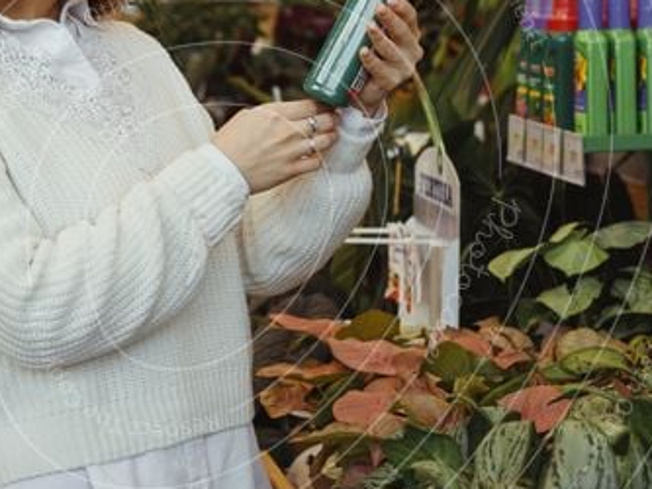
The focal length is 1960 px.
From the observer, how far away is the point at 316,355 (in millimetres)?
2937

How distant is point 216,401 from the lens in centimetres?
171

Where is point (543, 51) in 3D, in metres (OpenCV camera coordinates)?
(0.31, -0.27, 2.82)

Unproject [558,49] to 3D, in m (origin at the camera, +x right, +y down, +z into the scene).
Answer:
(0.33, -0.27, 2.78)

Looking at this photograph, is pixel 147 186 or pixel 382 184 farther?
pixel 382 184

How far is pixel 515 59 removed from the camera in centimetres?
324

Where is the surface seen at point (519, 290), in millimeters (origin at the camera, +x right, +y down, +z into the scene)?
(269, 64, 2745)

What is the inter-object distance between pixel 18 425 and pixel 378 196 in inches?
62.2

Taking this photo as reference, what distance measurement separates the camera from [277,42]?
491 cm

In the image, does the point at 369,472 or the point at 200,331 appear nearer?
the point at 200,331

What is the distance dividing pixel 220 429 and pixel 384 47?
36 centimetres

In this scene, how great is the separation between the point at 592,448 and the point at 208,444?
1.17 ft

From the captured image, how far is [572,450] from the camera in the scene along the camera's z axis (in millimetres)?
1544

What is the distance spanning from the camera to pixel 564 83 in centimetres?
277

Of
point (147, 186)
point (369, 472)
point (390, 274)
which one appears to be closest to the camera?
point (147, 186)

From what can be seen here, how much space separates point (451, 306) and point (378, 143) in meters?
0.48

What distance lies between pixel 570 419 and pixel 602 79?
4.00 ft

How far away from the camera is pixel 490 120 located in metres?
3.40

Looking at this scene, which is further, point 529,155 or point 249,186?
point 529,155

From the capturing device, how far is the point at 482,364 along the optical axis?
2.34 metres

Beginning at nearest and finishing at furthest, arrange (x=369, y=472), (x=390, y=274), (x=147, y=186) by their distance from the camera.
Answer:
(x=147, y=186), (x=369, y=472), (x=390, y=274)

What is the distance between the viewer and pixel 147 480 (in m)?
1.67

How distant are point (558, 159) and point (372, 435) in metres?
0.67
